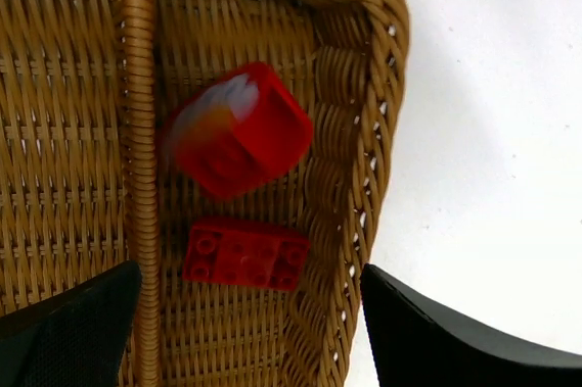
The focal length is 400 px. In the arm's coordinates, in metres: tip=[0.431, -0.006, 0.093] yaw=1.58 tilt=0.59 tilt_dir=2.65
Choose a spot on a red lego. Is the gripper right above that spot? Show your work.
Red lego: at (239, 252)
Going straight down, the gripper lands at: (214, 210)
Error right in the picture ~ 0.010 m
Error up in the picture ~ -0.019 m
Picture right, in the arm's axes = (cos(yaw), sin(yaw)) = (cos(1.58), sin(1.58)) = (-0.009, 1.000)
Picture up, in the arm's axes = (-sin(yaw), cos(yaw)) = (-1.000, -0.009)
Move = error right * picture right + error up * picture up = 0.010 * (-0.009, 1.000) + (-0.019) * (-1.000, -0.009) = (0.019, 0.010) m
Target = tip + move = (0.431, -0.006) + (0.019, 0.010) = (0.450, 0.004) m
Distance to move = sqrt(0.019**2 + 0.010**2) = 0.021 m
Lined up (within 0.02 m)? 0.021 >= 0.02, so no
